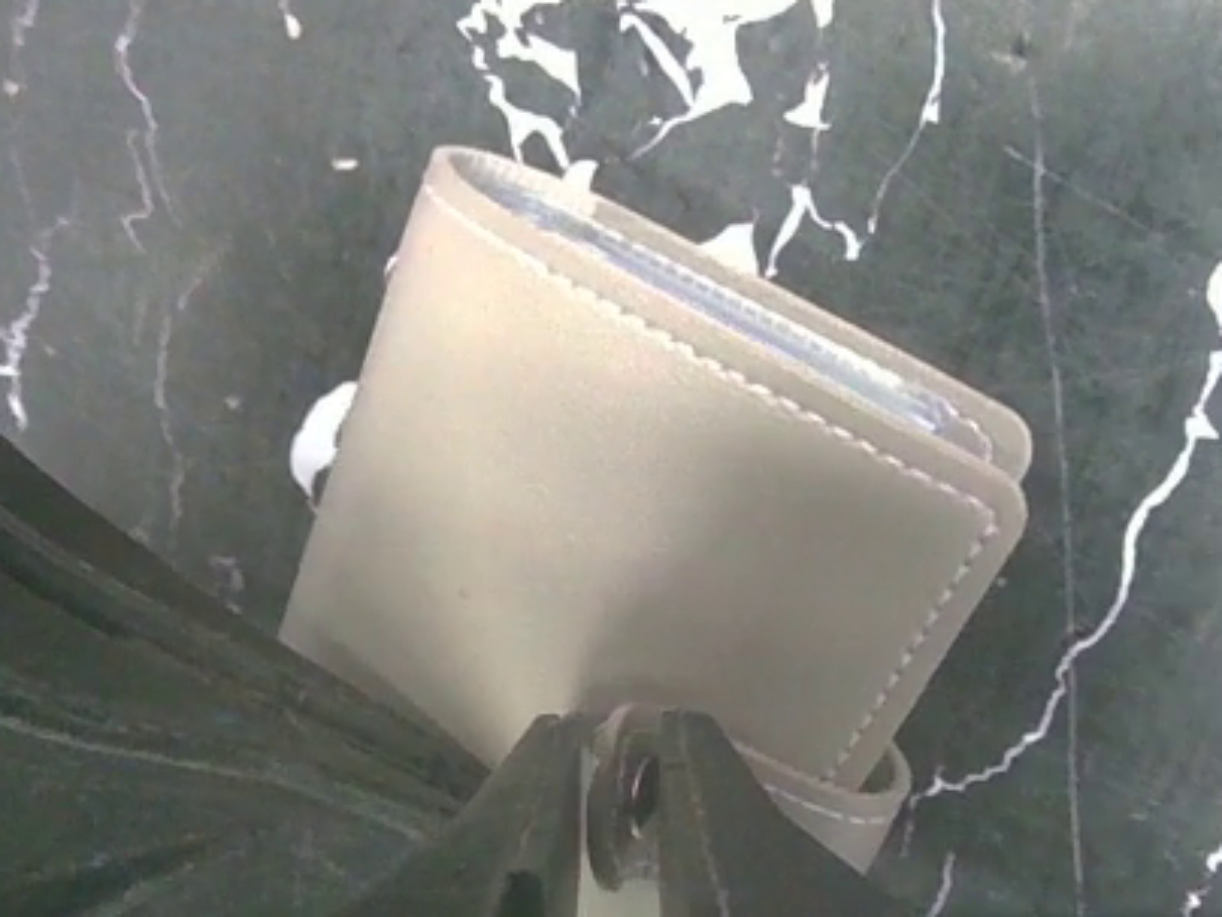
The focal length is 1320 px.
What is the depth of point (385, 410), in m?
0.153
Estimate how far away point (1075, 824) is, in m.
0.161
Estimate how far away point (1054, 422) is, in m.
0.146
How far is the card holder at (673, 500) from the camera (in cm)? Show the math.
Physical size ≈ 7.3 cm
Opposite edges: (358, 397), (943, 652)
Apparent size = √((943 − 358)² + (652 − 397)²) = 638 px
Distance = focal length × physical size / apparent size = 1320 × 7.3 / 638 = 15.1 cm
